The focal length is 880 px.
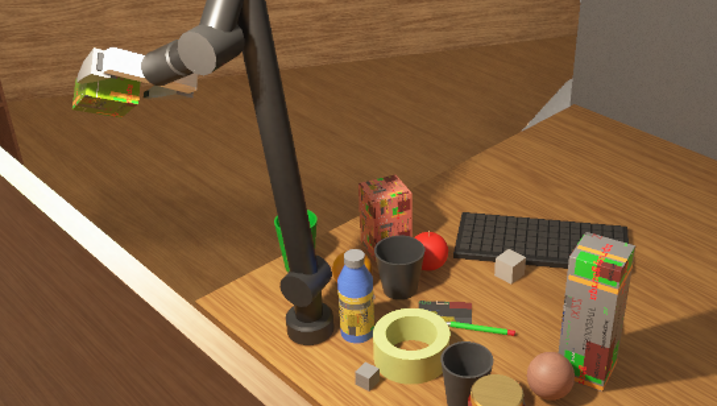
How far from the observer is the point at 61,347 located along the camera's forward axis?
0.87 meters

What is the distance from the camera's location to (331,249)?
1549mm

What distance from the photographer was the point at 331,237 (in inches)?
62.18

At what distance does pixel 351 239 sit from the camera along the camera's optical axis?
157.4 cm

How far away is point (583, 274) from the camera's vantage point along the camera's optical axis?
114.9cm

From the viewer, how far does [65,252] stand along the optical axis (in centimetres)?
73.4

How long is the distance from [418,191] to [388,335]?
45.3 centimetres

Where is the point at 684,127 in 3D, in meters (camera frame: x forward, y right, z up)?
(1.788, 0.683, 0.159)

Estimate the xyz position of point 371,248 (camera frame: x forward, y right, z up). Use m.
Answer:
(1.518, 0.022, -0.078)

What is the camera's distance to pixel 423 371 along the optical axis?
4.109 ft

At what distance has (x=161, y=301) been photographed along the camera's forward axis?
0.63 meters

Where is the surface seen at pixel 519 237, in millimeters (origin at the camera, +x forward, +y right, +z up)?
(1527, 284, -62)

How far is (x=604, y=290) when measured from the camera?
114.3 cm

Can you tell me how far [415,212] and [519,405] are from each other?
0.61 metres
